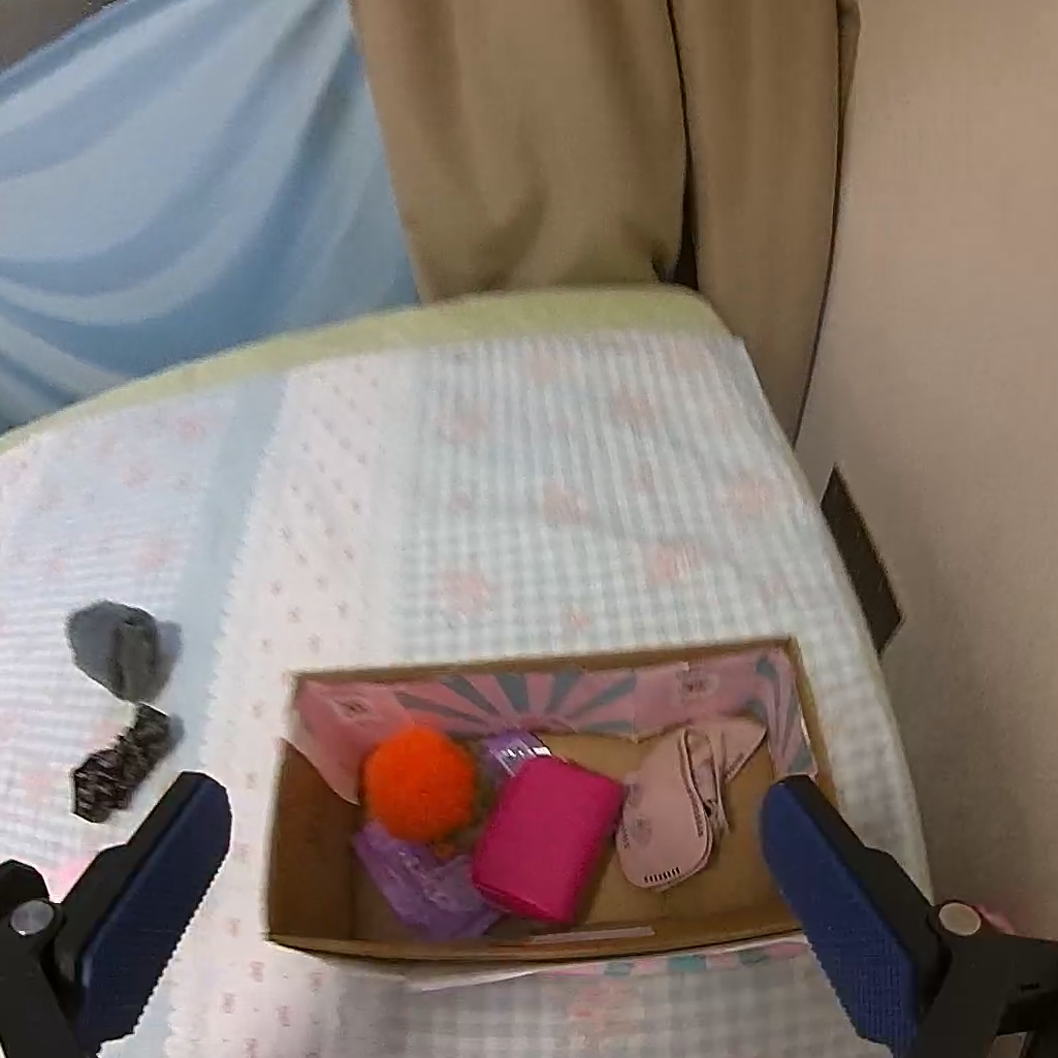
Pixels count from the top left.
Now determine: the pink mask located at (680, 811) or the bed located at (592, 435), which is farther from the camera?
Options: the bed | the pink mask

the bed

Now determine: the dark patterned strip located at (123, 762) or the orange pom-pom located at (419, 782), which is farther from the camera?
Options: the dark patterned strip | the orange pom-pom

the dark patterned strip

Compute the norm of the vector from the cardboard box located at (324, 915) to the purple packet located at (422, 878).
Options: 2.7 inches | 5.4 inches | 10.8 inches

2.7 inches

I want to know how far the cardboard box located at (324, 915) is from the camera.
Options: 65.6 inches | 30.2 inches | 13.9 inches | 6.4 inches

13.9 inches

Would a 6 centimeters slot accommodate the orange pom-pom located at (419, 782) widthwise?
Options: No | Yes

No

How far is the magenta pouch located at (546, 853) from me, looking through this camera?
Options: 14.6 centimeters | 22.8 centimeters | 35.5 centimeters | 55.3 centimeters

35.5 centimeters

